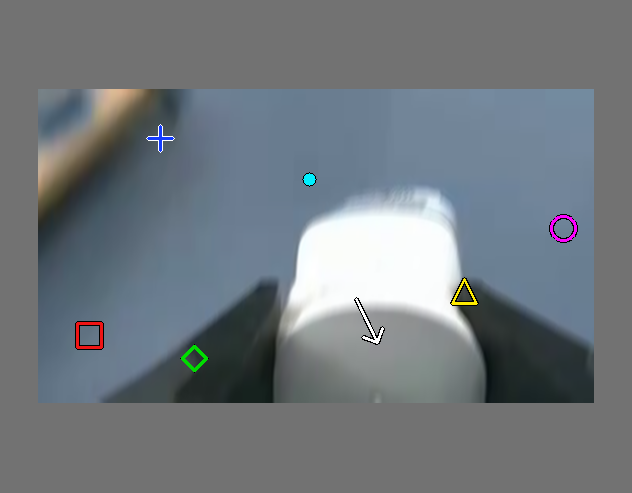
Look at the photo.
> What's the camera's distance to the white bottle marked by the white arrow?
~9cm
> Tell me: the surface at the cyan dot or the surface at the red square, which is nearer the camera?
the surface at the red square
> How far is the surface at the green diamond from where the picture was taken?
~7cm
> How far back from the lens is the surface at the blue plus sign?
~33cm
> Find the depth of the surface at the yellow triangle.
~10cm
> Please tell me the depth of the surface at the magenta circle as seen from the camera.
~31cm
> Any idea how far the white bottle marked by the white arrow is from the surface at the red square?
~23cm
